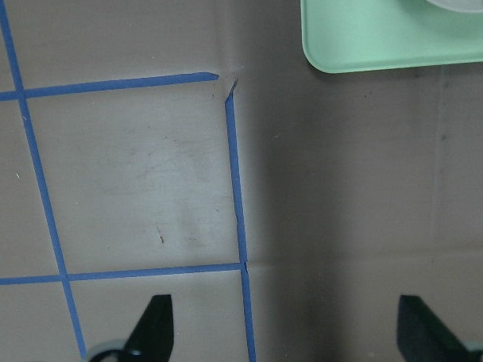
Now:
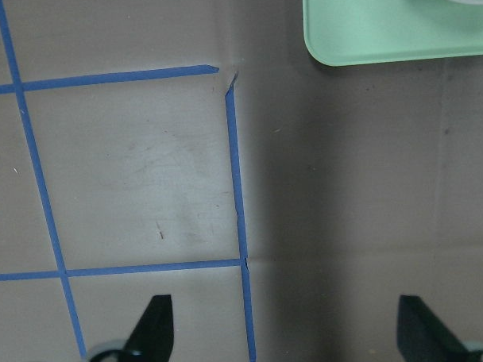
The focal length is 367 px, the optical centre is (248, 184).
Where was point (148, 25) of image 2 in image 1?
[149, 33]
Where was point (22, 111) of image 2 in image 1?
[24, 117]
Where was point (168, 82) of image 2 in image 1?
[169, 88]
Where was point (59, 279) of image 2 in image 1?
[60, 283]
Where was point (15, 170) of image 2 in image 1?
[17, 175]
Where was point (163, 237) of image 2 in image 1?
[163, 242]
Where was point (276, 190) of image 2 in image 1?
[275, 195]
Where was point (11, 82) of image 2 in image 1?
[14, 89]
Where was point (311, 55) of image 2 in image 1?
[310, 63]
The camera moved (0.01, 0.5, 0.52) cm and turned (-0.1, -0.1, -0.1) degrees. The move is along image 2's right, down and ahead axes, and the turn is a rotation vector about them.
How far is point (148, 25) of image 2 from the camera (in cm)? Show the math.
In image 1: (149, 33)
Lens distortion: small
Corrected for the turn = (149, 33) rotated by (0.1, 0.1, 0.1) degrees = (150, 32)
Shift in y = 32 - 25 = 7 px, too small to triangulate
Depth by eye ~ 39.6 cm
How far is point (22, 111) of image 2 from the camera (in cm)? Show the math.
In image 1: (24, 117)
Lens distortion: small
Corrected for the turn = (24, 117) rotated by (0.1, 0.1, 0.1) degrees = (25, 116)
Shift in y = 116 - 111 = 5 px, too small to triangulate
Depth by eye ~ 42.4 cm
